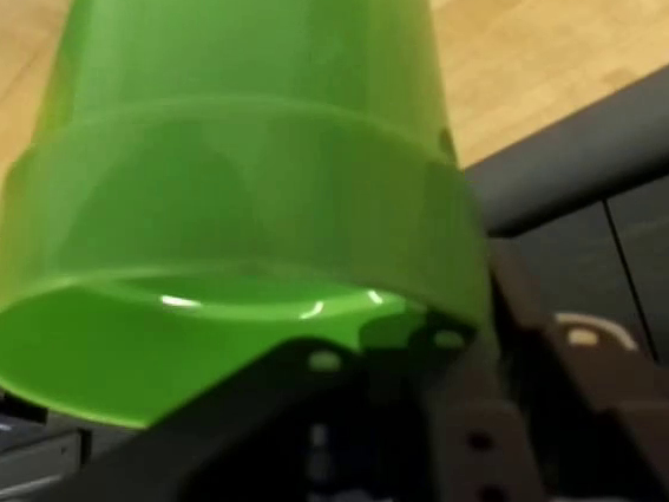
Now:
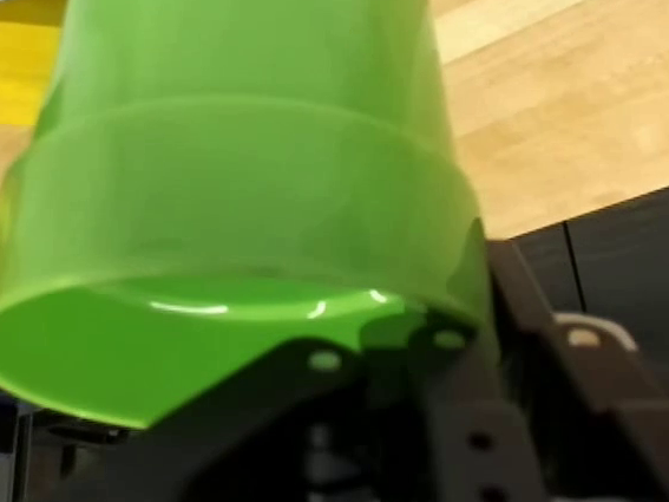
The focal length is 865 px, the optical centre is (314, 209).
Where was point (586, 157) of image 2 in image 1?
[588, 23]
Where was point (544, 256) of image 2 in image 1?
[597, 275]
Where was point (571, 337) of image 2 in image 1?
on the gripper
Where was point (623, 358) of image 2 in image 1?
on the gripper
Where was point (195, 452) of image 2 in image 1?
on the gripper
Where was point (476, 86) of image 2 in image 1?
out of view
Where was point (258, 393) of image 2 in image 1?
on the gripper
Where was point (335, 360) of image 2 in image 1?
on the gripper
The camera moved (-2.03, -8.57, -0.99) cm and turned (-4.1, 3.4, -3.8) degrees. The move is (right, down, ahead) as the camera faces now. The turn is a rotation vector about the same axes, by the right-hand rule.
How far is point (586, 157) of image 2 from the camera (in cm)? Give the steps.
Match in image 1: (588, 23)
Lens distortion: small
With the camera's turn undone = (588, 23) rotated by (4.1, -3.4, 3.8) degrees = (550, -22)
Parallax in y = -22 - 157 = -179 px
Pixels from centre = -22 - 209 = -231 px
Depth = (focal length × move down - pixels from centre × move ahead) / parallax = (865 × (-8.57) - (-231) × (-0.99)) / (-179) = (-7413.05 - 228.69) / (-179) = -7641.74 / (-179) = 42.7 cm
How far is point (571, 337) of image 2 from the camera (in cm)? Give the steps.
Match in image 1: it moves with the camera, so can't triangulate
Depth by eye ≈ 12.7 cm
